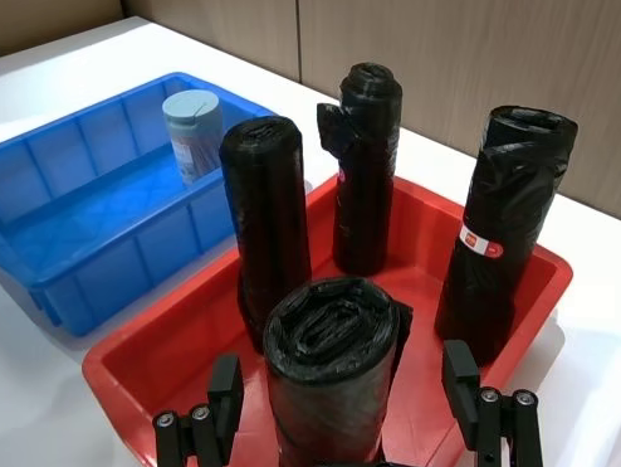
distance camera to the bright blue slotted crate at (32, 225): 441 mm
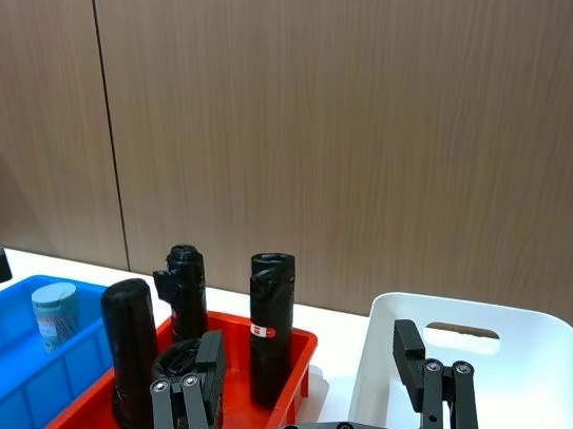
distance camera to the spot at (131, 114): 647 mm
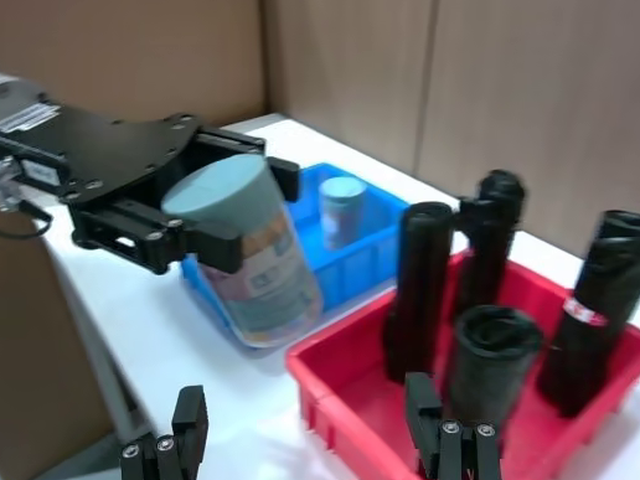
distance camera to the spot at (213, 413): 402 mm
